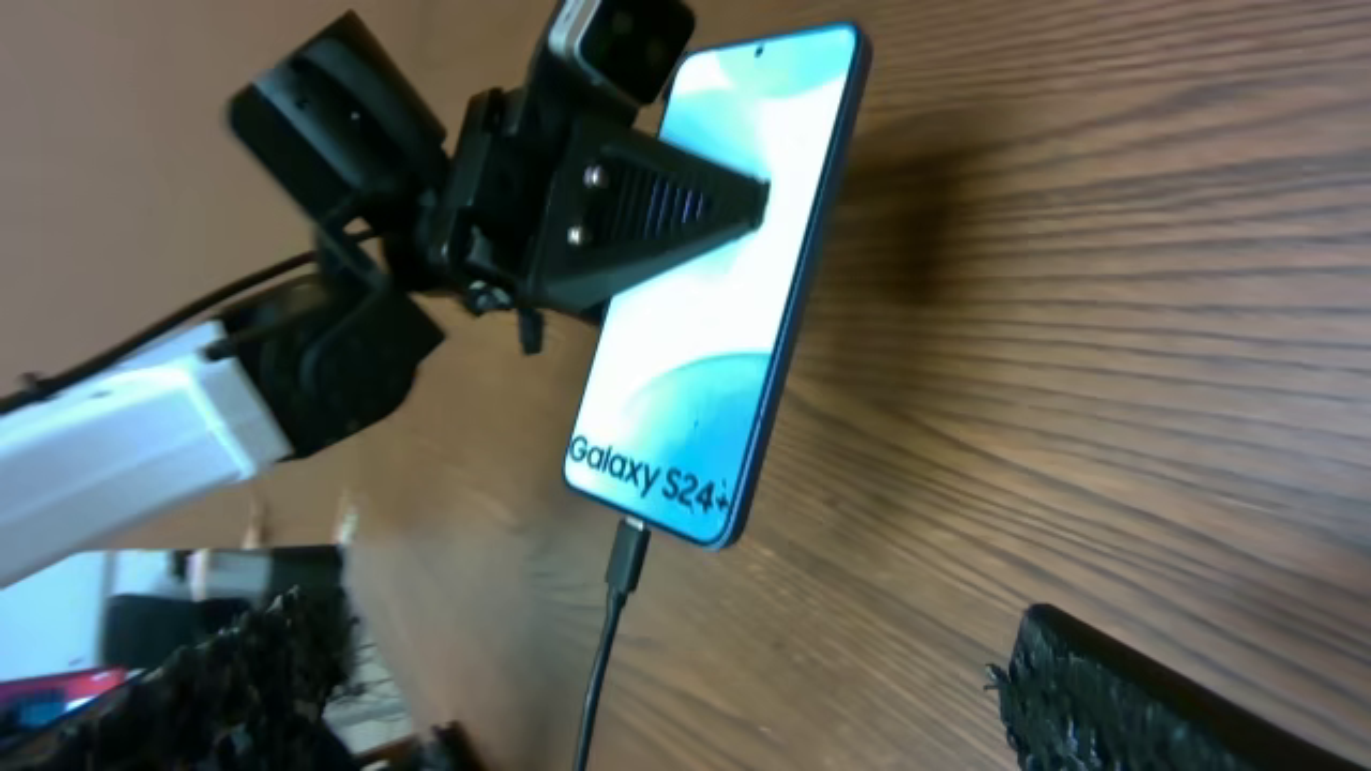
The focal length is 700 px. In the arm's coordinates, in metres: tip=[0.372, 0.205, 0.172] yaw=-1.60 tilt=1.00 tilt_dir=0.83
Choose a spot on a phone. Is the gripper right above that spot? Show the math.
Phone: pixel (692, 354)
Where the gripper would land: (1130, 557)
Gap right in the image ≈ -0.082 m
Gap up in the image ≈ 0.061 m
Image right, in the arm's axes = (cos(yaw), sin(yaw)) = (cos(-1.60), sin(-1.60)) = (-0.029, -1.000)
Image up, in the arm's axes = (-sin(yaw), cos(yaw)) = (1.000, -0.029)
Move = gap right × image right + gap up × image up = -0.082 × (-0.029, -1.000) + 0.061 × (1.000, -0.029) = (0.063, 0.080) m
New position = tip + move = (0.372, 0.205) + (0.063, 0.080) = (0.435, 0.285) m
Length of the move = √(0.063² + 0.080²) = 0.102 m
Lined up (within 0.02 m)? 0.102 ≥ 0.02, so no
